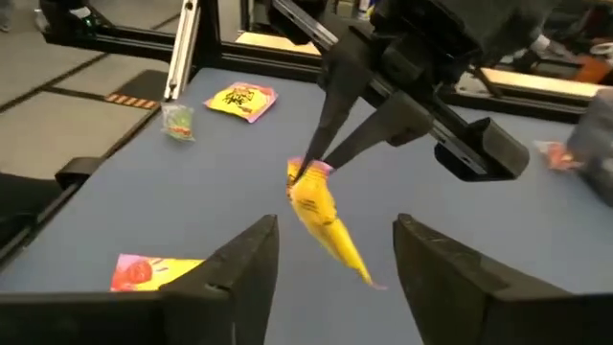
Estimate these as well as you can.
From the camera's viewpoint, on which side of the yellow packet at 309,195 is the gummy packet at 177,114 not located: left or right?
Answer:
right
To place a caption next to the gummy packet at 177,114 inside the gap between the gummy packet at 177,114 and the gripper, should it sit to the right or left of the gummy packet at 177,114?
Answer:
right
